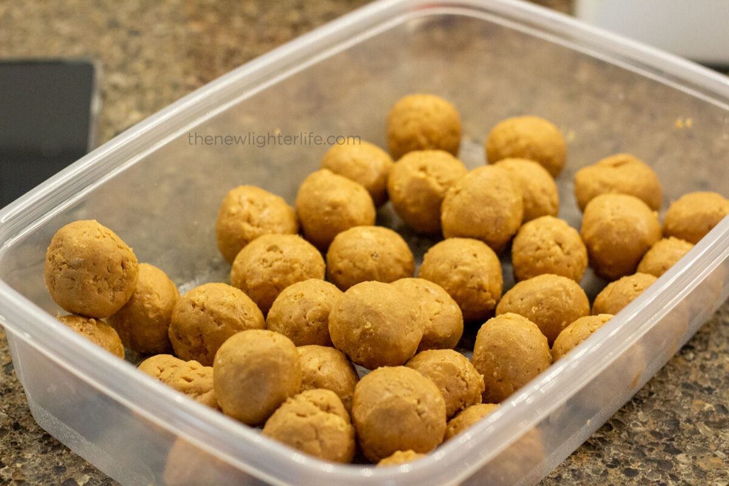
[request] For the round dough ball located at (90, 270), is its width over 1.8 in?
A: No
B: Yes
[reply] A
